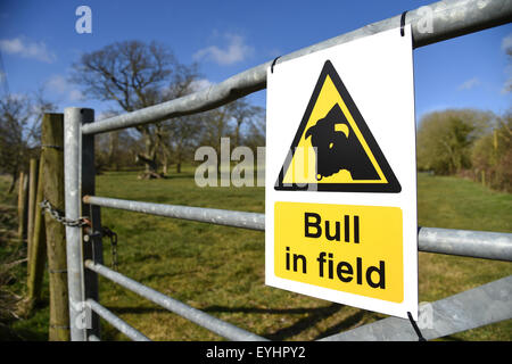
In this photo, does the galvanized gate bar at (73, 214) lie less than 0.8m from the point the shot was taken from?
no
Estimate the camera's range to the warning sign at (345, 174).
0.667m
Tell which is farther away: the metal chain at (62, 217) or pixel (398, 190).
the metal chain at (62, 217)
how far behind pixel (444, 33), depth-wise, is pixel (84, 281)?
0.761m
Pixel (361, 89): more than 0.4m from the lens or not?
yes
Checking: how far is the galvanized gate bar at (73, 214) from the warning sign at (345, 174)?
1.019m
